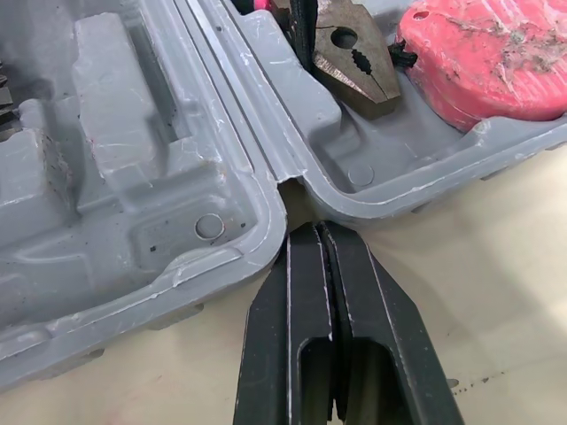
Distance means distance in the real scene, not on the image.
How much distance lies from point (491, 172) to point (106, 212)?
0.105m

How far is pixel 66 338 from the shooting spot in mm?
70

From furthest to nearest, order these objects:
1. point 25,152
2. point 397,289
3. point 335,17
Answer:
point 335,17 → point 25,152 → point 397,289

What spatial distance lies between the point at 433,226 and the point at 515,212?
27 millimetres

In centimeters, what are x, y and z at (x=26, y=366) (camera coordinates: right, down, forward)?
(-5.0, 2.9, 6.7)

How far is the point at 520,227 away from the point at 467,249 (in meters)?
0.019

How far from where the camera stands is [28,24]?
0.126m

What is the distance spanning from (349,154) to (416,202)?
29 millimetres

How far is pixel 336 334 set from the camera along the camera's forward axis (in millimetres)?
61

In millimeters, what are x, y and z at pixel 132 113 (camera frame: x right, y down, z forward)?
(-42, -28, 97)

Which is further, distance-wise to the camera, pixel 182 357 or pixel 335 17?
pixel 335 17

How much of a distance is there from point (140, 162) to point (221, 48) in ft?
0.144

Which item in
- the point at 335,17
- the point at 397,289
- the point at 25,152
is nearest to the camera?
the point at 397,289

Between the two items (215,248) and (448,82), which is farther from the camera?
(448,82)

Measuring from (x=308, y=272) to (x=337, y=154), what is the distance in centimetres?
4.6

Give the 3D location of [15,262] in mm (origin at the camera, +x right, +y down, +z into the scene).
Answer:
(-71, 13, 92)

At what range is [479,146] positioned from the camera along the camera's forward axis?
95 millimetres

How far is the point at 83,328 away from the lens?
72 mm

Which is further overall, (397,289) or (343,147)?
(343,147)

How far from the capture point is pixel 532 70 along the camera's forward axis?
0.101 meters

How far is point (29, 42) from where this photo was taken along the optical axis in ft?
0.407

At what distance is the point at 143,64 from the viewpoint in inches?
4.51

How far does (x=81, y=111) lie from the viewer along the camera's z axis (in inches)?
3.85
